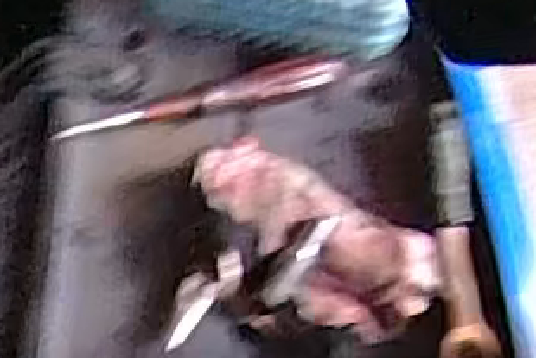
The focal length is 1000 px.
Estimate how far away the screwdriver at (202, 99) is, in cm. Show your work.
Opposite edges: (63, 141), (348, 63)
True size parallel to the image plane ≈ 19.3 cm
Size in the image = √((348 - 63)² + (141 - 63)²) = 295 px
Depth = focal length × true size / size in the image = 1000 × 19.3 / 295 = 65.4 cm
